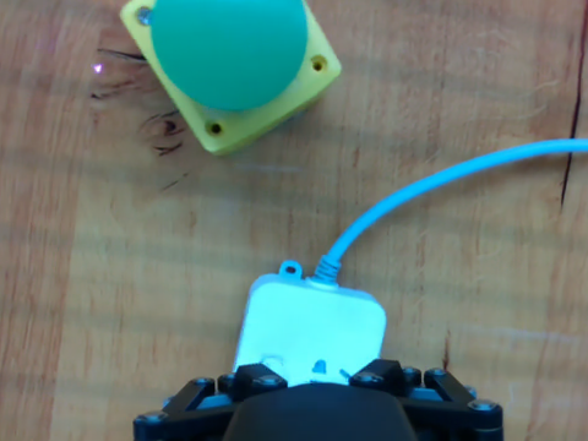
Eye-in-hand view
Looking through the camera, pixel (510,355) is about 329mm away.
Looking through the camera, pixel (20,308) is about 304mm away.
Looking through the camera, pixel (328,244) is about 316mm away.
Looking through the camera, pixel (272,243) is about 313mm away.
